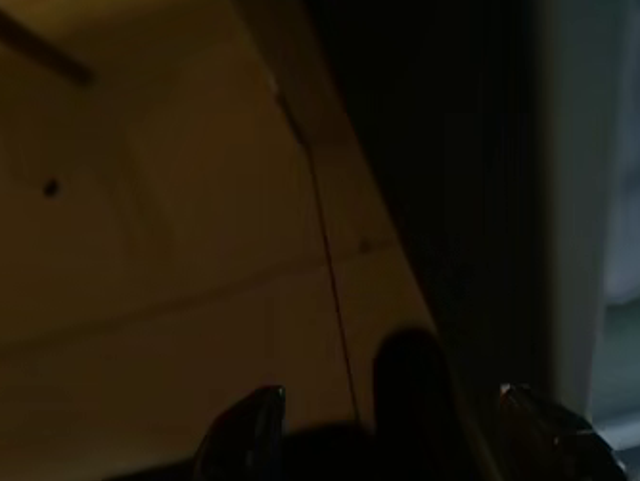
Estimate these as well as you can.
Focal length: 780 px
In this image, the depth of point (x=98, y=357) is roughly 92.1 centimeters.
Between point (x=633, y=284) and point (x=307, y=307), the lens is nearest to point (x=633, y=284).
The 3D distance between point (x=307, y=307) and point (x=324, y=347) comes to 5.5 centimeters.
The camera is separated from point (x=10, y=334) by 97.3 centimeters.
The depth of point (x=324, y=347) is 84.0 centimeters.
